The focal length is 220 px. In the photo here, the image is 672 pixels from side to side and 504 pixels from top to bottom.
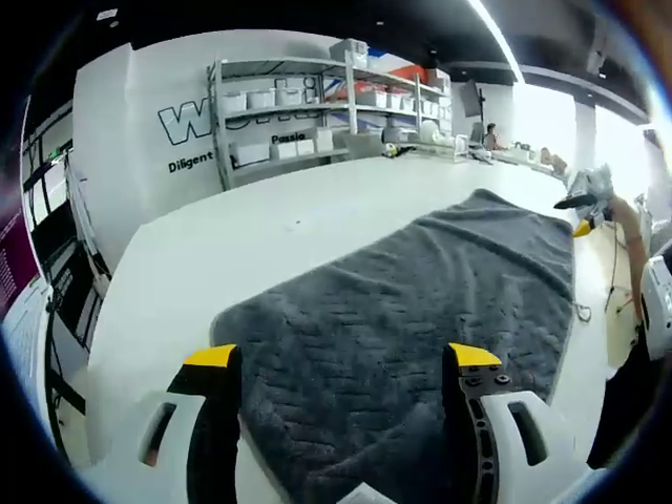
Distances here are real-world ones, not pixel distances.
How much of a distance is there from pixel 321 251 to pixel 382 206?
236mm

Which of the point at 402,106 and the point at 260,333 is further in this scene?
the point at 402,106

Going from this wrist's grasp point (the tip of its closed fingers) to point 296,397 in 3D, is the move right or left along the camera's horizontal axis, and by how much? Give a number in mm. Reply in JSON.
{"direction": "left", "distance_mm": 32}

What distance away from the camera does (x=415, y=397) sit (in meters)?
0.136

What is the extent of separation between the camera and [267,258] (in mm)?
350

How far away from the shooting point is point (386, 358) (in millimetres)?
173

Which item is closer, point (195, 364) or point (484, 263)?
point (195, 364)

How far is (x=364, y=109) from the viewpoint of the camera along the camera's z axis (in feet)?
8.423

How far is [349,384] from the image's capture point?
154 millimetres

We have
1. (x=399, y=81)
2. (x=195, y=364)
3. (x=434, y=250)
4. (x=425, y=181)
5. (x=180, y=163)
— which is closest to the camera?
(x=195, y=364)

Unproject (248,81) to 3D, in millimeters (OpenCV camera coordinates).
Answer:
(-1105, -2039, 1925)

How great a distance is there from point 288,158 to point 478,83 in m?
5.784

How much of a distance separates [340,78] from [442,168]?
277.5cm

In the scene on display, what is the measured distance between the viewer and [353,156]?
7.256ft

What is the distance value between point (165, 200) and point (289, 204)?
2.194m

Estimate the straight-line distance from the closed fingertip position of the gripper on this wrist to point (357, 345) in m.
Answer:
0.075

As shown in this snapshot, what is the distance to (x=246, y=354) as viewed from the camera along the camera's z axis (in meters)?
0.183

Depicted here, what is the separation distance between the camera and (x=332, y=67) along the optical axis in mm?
2088

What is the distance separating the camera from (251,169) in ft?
6.625

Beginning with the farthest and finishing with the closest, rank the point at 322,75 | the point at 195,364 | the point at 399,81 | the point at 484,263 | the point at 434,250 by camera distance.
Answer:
the point at 399,81, the point at 322,75, the point at 434,250, the point at 484,263, the point at 195,364

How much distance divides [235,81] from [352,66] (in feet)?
4.619

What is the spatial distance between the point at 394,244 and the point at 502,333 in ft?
0.705

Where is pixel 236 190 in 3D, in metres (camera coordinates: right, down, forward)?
(-0.436, -0.254, 0.843)

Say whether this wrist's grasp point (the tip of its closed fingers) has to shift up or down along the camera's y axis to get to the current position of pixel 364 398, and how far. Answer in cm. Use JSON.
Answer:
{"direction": "down", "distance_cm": 6.2}

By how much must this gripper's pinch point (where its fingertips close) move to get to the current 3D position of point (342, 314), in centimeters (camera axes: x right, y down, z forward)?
(0.5, 1.6, 10.2)

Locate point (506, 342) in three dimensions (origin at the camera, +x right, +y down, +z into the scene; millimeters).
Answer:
(160, 88, 156)

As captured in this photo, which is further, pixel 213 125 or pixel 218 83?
pixel 213 125
